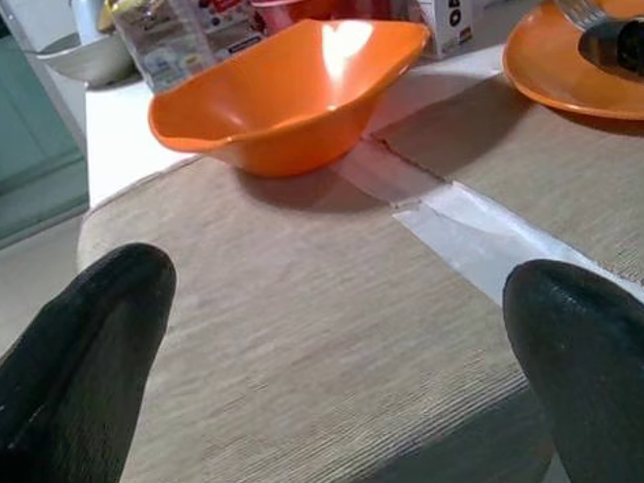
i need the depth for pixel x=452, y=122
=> 380 mm
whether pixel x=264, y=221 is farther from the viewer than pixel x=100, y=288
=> yes
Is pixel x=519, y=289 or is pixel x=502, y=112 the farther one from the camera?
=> pixel x=502, y=112
